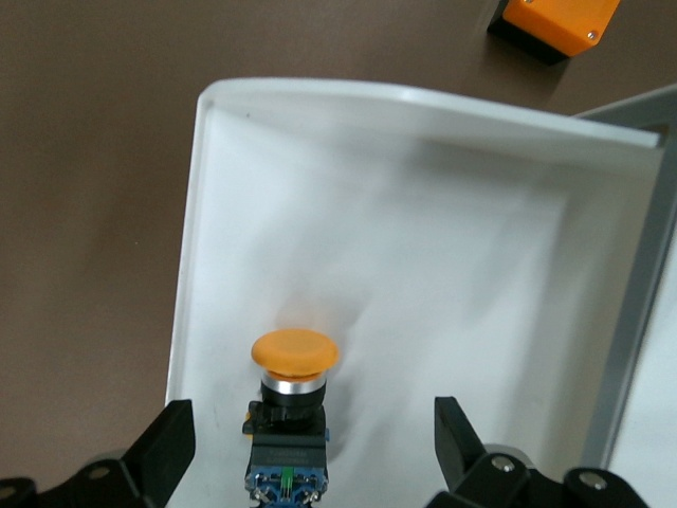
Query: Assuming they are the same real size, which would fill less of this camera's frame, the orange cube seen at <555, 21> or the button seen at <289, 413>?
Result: the orange cube
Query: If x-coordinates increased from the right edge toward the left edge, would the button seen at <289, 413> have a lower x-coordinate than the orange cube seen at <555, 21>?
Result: no
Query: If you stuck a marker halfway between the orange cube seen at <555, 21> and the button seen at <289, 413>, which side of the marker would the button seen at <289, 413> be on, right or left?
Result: left
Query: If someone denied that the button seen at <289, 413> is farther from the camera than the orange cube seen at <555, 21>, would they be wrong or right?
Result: right
